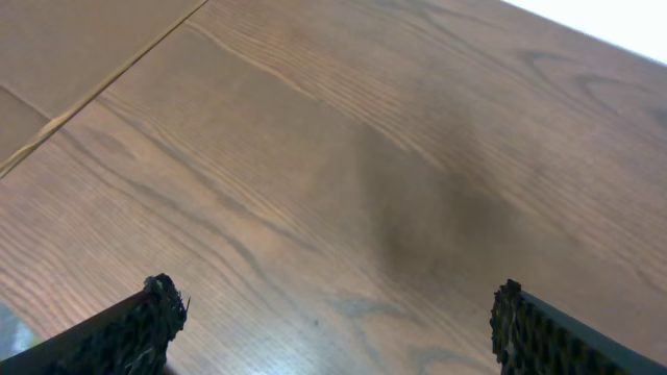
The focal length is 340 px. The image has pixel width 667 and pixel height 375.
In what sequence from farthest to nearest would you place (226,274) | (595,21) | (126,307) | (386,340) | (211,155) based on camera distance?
1. (595,21)
2. (211,155)
3. (226,274)
4. (386,340)
5. (126,307)

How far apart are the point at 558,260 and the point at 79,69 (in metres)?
0.724

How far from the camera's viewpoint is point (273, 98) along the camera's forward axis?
50.5cm

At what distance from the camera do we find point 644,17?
47.8cm

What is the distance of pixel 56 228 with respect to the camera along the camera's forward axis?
17.19 inches

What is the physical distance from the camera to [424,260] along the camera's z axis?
15.85 inches

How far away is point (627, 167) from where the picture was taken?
1.439 ft

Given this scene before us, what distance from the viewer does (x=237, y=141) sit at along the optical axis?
1.569 ft

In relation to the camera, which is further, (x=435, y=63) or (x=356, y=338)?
(x=435, y=63)

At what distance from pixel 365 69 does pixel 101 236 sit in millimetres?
434

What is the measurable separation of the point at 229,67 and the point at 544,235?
19.87 inches

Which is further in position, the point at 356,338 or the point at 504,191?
the point at 504,191

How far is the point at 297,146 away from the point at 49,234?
1.121ft

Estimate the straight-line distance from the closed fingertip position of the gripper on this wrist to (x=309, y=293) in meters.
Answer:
0.313

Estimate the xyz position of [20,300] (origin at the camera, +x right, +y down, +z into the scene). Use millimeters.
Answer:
(-380, 136, 403)

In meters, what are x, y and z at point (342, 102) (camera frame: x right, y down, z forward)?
(0.009, -0.124, 0.498)

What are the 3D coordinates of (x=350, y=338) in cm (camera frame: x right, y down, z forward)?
(1.6, 16.7, 37.3)

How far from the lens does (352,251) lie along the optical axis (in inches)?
16.16

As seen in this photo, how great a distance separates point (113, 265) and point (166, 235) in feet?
0.232

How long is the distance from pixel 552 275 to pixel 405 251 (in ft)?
0.561

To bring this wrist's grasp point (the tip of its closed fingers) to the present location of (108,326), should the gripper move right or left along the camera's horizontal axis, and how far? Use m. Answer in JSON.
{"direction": "left", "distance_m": 0.048}

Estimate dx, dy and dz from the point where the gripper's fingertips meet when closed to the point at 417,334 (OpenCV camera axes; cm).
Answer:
(9.0, 12.9, 27.6)

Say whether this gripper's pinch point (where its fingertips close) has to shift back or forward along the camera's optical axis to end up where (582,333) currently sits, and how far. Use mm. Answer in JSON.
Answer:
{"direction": "back", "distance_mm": 28}

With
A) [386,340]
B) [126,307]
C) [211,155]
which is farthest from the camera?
[211,155]

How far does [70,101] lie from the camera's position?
0.502 metres

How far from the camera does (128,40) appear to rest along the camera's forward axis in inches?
21.39

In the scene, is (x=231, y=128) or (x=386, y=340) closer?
(x=386, y=340)
